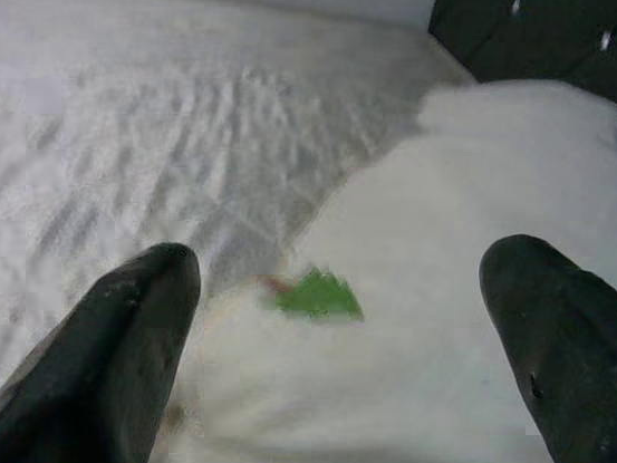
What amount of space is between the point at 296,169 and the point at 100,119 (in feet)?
0.871

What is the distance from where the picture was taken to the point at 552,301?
75 millimetres

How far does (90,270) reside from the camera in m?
0.391

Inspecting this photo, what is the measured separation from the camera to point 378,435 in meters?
0.175

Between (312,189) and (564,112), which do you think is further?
(312,189)

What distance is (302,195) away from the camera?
53.6 centimetres

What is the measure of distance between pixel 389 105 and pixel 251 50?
0.313 meters

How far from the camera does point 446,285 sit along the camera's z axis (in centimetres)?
21.8

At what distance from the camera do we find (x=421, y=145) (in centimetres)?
34.2

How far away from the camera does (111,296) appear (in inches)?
2.74

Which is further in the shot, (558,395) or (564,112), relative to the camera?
(564,112)

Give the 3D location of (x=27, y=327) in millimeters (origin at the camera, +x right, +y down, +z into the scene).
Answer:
(-208, 71, 338)

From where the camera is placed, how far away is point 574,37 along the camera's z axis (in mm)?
690

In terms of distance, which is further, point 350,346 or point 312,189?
point 312,189

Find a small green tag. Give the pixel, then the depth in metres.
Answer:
(317, 295), 0.226 metres

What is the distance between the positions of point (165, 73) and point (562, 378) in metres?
0.793

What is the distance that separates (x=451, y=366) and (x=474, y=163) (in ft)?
0.533

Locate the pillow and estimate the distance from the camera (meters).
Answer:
(490, 194), 0.269 meters

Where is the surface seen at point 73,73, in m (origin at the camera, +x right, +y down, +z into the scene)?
(-0.359, -0.242, 0.701)
